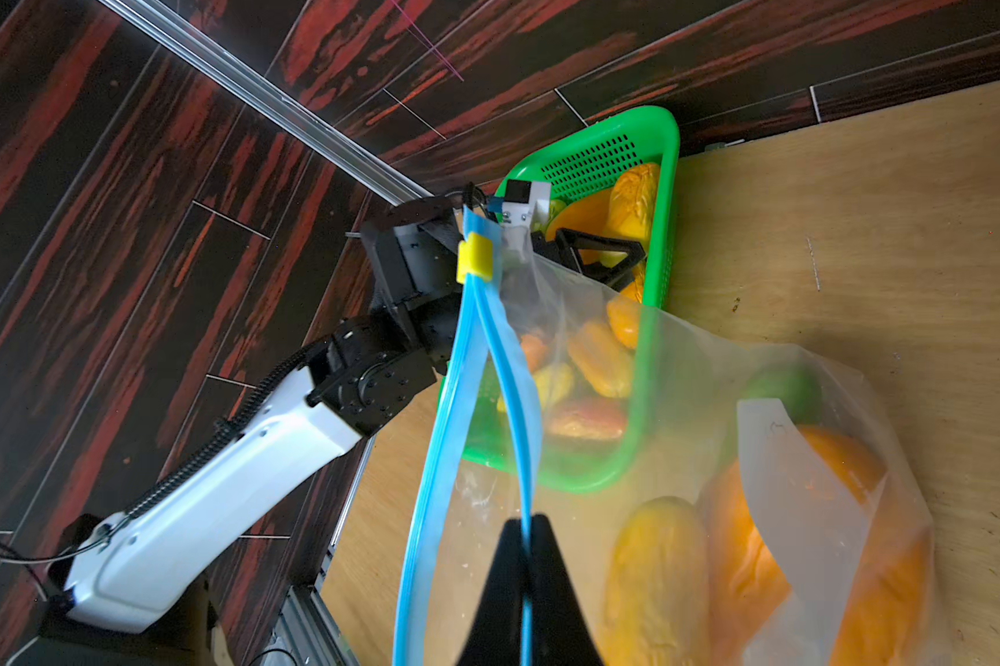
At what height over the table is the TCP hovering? 29.9 cm
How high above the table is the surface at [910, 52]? 4.7 cm
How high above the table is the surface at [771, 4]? 13.4 cm
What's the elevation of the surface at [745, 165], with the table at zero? 0.0 cm
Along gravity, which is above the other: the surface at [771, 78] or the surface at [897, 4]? the surface at [897, 4]
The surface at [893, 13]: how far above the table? 8.8 cm
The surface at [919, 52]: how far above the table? 4.4 cm
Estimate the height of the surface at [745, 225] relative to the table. 0.0 cm
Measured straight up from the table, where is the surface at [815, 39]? 8.9 cm
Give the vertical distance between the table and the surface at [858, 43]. 7.1 cm
